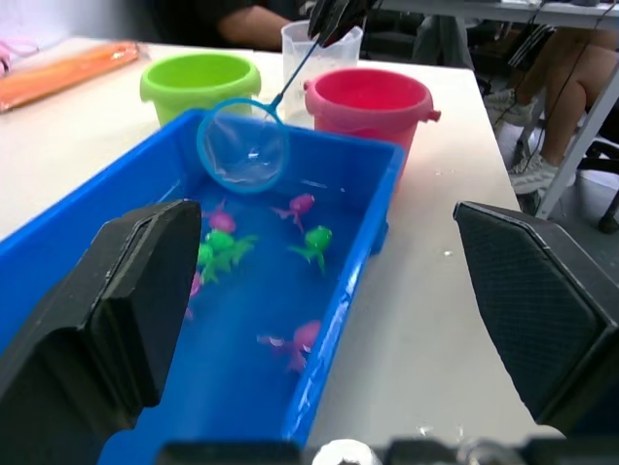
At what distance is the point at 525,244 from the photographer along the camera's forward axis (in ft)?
0.232

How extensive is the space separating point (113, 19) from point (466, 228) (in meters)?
1.041

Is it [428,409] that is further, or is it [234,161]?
[234,161]

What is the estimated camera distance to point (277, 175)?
314 millimetres

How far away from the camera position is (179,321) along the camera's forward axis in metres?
0.080

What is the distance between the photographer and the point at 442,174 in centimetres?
40.5

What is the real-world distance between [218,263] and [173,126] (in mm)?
119

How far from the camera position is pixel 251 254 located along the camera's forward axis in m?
0.288

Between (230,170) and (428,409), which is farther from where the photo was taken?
(230,170)

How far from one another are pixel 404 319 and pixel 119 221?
22.0 cm

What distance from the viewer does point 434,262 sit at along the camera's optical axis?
0.300m

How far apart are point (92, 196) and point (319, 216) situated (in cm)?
16.8

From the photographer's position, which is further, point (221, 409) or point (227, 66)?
point (227, 66)

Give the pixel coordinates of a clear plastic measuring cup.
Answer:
[316,48]

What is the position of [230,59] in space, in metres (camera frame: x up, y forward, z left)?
(0.178, 0.393, 0.082)

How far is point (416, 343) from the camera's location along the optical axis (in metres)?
0.246

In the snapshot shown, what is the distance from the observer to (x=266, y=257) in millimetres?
285

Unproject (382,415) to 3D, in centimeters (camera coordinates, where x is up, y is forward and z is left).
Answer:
(-10.2, 21.1, -4.0)
